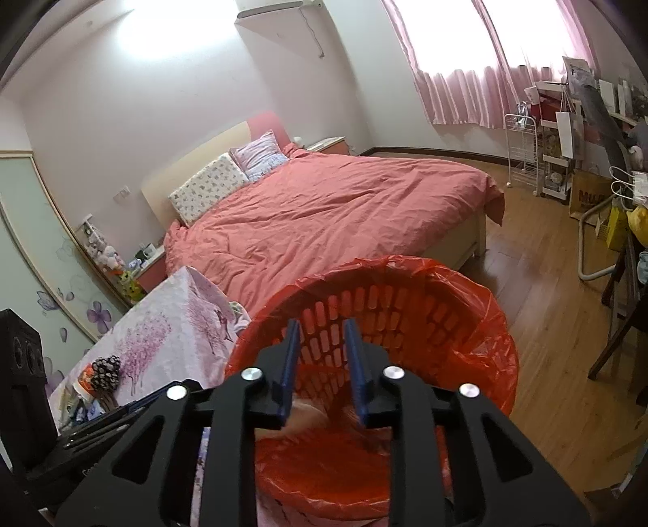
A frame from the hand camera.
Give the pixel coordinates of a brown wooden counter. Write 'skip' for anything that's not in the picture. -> skip
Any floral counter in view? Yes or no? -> Yes.
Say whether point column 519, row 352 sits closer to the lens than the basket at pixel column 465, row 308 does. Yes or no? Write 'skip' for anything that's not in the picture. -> No.
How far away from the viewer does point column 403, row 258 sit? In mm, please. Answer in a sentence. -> As far as I can tell, point column 403, row 258 is 268 millimeters from the camera.
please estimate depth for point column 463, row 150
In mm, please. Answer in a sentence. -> From the lens, point column 463, row 150 is about 1962 millimeters away.
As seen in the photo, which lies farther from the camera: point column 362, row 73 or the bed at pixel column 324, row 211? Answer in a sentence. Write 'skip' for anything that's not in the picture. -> When point column 362, row 73 and the bed at pixel column 324, row 211 are compared by camera distance, the farther is point column 362, row 73.
